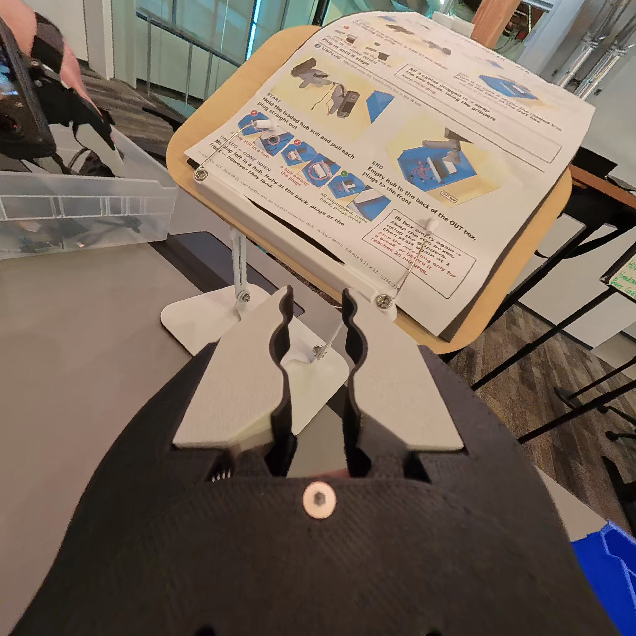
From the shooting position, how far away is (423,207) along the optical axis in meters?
0.237

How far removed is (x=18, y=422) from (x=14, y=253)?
211mm

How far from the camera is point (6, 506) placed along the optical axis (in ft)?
0.565

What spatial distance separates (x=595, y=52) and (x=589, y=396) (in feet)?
11.255

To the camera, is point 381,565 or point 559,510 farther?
point 559,510

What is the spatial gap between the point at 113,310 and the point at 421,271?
33.2 cm

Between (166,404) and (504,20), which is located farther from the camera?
(504,20)

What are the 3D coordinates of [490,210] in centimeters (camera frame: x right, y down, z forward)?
(15.0, -9.4, 23.2)

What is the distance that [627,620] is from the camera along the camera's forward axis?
18.4 cm

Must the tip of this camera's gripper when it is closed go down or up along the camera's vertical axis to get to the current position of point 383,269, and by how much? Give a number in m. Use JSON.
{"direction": "up", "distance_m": 0.022}

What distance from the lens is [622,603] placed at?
19.2 cm

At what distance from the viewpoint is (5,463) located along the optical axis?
18.6 cm

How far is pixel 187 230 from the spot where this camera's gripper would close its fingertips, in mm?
437

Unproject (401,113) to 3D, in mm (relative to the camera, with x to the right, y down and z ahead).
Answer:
(81, -197, 257)

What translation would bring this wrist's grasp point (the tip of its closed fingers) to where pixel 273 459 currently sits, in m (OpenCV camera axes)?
(-0.042, 0.149, 0.100)

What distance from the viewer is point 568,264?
332.9cm

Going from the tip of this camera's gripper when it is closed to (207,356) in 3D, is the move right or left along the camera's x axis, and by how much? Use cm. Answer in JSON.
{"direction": "left", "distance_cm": 3.7}

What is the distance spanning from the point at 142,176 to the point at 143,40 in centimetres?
524.6

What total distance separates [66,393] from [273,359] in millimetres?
253

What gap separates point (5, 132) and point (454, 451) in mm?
408

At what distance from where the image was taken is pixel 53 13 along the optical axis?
3190mm

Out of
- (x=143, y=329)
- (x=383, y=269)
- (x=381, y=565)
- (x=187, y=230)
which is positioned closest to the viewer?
(x=381, y=565)

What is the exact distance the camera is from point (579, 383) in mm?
2712

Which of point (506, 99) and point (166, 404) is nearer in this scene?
point (166, 404)

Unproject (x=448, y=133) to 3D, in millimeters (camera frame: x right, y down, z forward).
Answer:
(123, -173, 251)

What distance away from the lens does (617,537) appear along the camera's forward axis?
23.5cm

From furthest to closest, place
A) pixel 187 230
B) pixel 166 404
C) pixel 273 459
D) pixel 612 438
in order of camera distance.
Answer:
pixel 612 438 > pixel 187 230 > pixel 273 459 > pixel 166 404
